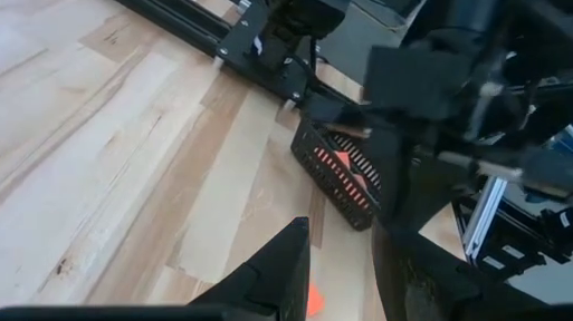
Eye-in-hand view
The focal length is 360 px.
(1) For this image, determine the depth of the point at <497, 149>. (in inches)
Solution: Approximately 8.0 in
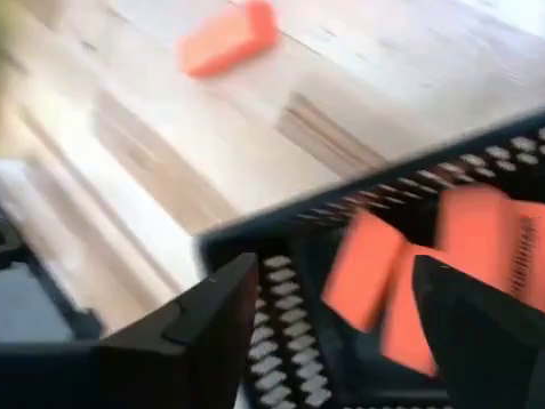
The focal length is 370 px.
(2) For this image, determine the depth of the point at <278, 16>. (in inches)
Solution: Approximately 7.4 in
